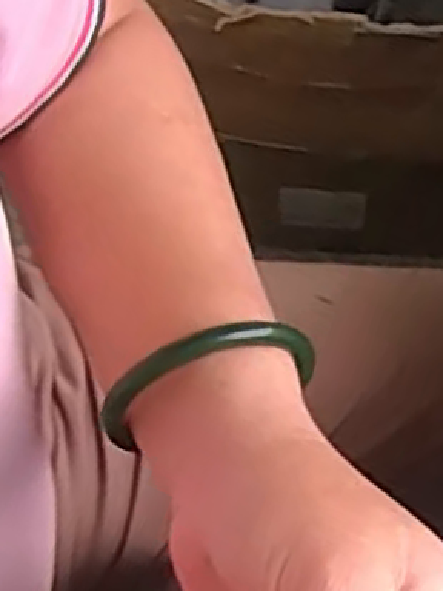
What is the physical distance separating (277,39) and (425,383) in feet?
1.285

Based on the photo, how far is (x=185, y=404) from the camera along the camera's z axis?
33.4 cm

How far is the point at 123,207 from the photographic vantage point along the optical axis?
0.362 meters

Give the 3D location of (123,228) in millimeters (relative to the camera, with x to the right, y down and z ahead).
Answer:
(-34, -23, 361)

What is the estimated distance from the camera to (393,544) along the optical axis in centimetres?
28.7

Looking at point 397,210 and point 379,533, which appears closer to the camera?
point 379,533

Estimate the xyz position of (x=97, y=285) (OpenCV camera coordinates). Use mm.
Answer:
(-43, -4, 366)

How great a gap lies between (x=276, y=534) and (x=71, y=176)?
6.04 inches

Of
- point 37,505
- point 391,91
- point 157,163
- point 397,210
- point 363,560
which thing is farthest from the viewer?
point 397,210

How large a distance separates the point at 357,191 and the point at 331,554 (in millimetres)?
849

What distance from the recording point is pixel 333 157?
1.043m

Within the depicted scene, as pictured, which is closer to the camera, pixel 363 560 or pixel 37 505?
pixel 363 560

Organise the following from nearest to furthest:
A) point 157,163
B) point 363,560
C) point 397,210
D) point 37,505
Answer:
point 363,560, point 157,163, point 37,505, point 397,210

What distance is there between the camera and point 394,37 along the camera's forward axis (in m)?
0.868

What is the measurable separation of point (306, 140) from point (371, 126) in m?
0.065

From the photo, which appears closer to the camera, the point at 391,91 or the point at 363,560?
the point at 363,560

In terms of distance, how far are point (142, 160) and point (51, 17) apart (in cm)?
6.0

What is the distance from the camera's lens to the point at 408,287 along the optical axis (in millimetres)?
636

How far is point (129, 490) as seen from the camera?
574 mm

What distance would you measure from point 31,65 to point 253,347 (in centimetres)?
12.1

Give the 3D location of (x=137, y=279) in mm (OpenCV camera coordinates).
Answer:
(-28, -6, 356)

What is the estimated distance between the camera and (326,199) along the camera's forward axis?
1.110 meters

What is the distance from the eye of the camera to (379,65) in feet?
2.986
